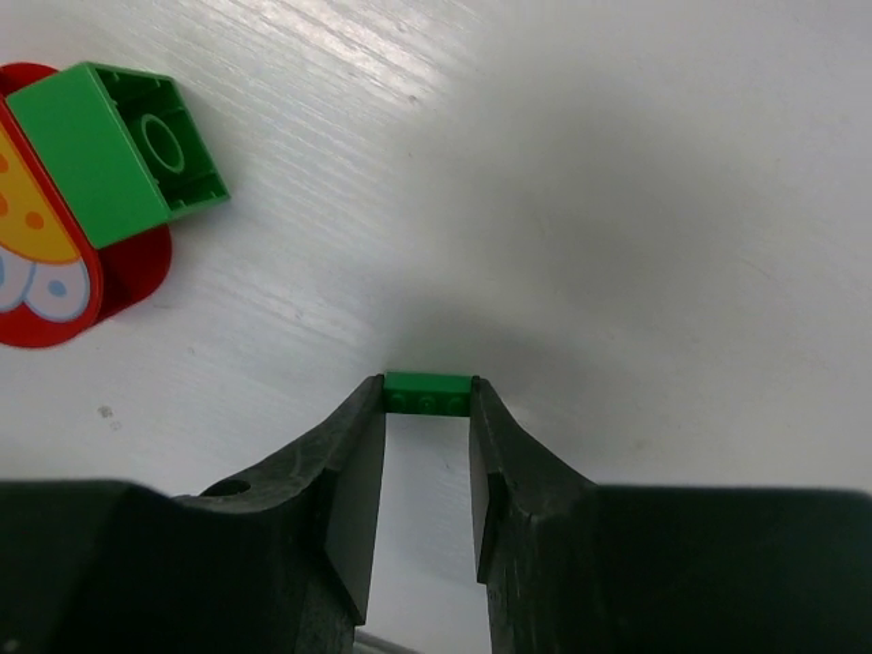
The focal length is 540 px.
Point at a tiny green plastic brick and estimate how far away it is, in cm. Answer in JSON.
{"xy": [428, 394], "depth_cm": 14.4}
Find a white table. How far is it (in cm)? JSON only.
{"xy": [654, 205], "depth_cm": 13.6}
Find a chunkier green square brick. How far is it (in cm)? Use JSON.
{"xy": [116, 143], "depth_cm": 10.3}
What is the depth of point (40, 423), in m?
0.161
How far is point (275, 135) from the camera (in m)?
0.131
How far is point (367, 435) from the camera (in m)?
0.107
